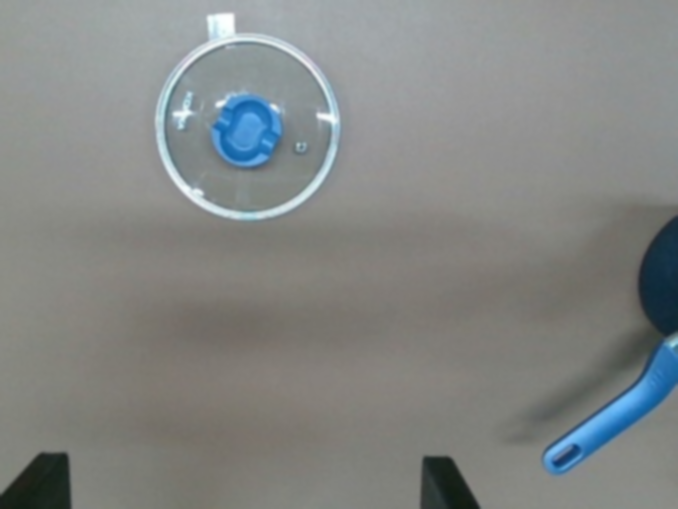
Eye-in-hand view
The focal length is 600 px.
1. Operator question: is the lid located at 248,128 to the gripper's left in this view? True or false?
True.
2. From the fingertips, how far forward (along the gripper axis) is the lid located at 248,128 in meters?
0.370 m.
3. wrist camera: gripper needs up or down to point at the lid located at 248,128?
Up.
